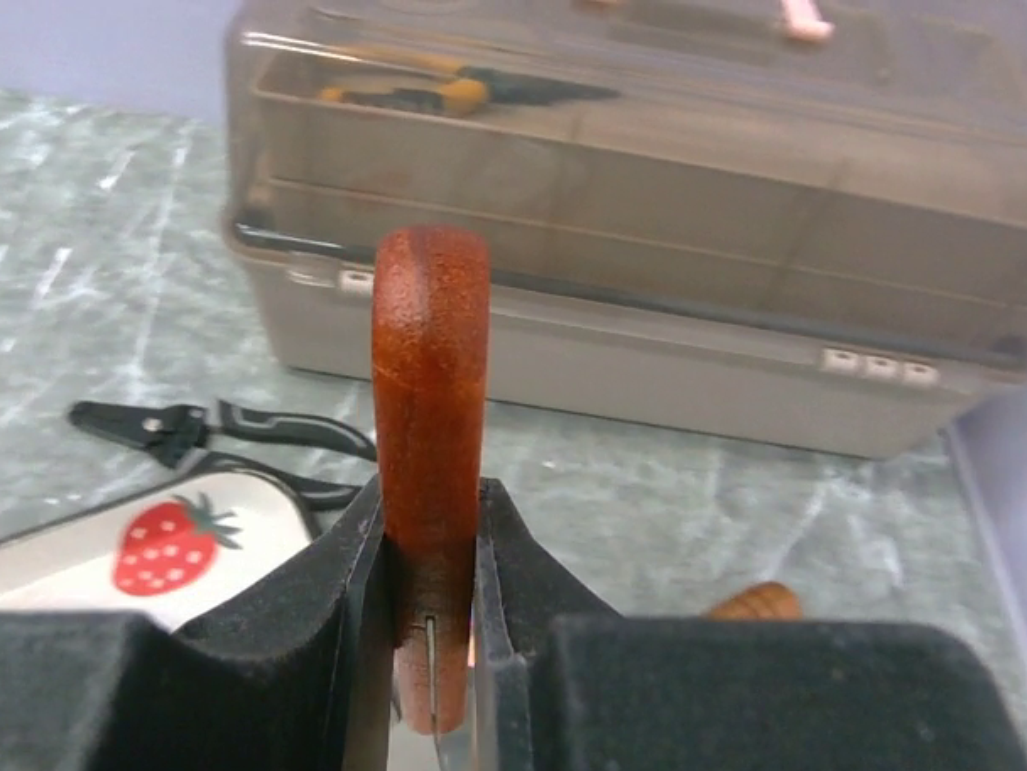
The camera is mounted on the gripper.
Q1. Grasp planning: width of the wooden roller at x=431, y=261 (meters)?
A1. 0.013 m

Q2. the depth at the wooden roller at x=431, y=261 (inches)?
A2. 3.3 in

